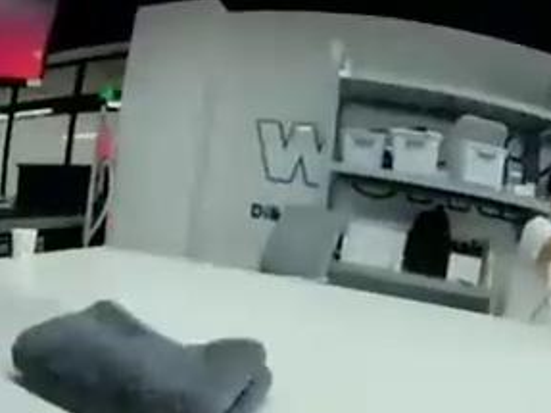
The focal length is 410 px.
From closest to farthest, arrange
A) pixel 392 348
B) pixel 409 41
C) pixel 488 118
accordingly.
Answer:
pixel 392 348 < pixel 488 118 < pixel 409 41

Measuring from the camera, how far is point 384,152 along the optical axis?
2.54 m

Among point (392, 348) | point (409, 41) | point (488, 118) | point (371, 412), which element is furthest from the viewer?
point (409, 41)

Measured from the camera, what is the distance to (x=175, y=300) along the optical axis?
0.79m

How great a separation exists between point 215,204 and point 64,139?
79.95 inches

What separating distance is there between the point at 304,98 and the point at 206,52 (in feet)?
2.69

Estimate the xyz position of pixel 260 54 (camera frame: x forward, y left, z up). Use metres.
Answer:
(3.121, 0.085, 1.224)

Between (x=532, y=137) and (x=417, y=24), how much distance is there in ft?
4.04

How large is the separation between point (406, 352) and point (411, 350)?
2.3cm

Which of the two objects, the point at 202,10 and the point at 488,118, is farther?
the point at 202,10

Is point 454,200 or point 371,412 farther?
point 454,200

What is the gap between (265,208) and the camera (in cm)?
306.5

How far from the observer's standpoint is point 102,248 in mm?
1330

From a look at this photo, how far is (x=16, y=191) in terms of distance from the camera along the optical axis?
3922mm

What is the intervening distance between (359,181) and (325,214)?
0.86 metres

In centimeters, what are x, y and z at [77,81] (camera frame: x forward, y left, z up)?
(386.1, 203.3, 142.0)

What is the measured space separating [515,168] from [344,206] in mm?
1381

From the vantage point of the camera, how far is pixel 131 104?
9.893 ft

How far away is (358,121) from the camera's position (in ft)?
9.54

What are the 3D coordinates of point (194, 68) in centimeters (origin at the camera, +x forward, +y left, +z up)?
(296.7, 57.7, 107.8)

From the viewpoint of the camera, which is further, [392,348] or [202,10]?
[202,10]

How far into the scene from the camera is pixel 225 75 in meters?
3.15

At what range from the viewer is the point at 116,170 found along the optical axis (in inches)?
118.39
